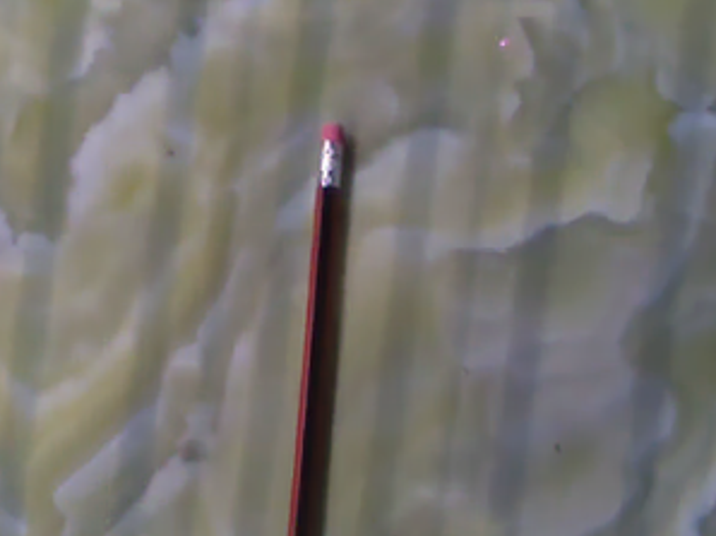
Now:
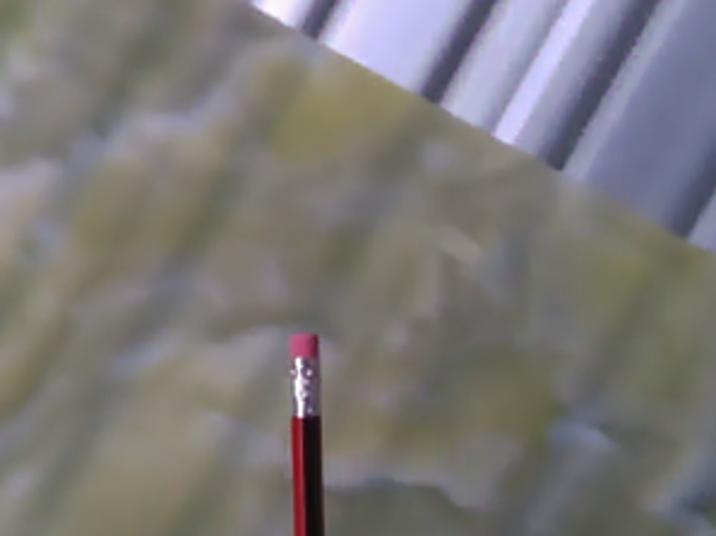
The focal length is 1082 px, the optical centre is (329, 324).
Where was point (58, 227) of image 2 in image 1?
[191, 124]
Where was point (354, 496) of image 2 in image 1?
[528, 249]
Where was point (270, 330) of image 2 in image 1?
[402, 140]
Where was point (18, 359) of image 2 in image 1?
[200, 247]
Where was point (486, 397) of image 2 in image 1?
[605, 123]
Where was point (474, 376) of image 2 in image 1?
[588, 109]
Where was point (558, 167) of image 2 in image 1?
out of view
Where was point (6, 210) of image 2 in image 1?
[142, 127]
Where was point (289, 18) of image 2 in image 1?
out of view
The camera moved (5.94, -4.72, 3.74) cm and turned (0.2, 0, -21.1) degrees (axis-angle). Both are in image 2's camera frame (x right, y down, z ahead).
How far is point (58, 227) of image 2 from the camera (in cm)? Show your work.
Match in image 1: (191, 124)
Lens distortion: small
With the camera's turn undone = (191, 124) rotated by (-0.2, 0, 21.1) degrees = (272, 92)
Parallax in x = 272 - 58 = 214 px
Pixels from centre = 272 - 329 = -57 px
Depth = (focal length · move right - pixels from centre · move ahead) / parallax = (1082 · 5.94 - (-57) · 3.74) / 214 = (6427.08 - (-213.18)) / 214 = 6640.26 / 214 = 31.0 cm
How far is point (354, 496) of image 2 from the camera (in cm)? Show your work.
Match in image 1: (528, 249)
Lens distortion: small
With the camera's turn undone = (528, 249) rotated by (-0.2, 0, 21.1) degrees = (541, 329)
Parallax in x = 541 - 354 = 187 px
Pixels from centre = 541 - 329 = 212 px
Depth = (focal length · move right - pixels from centre · move ahead) / parallax = (1082 · 5.94 - 212 · 3.74) / 187 = (6427.08 - 792.88) / 187 = 5634.2 / 187 = 30.1 cm
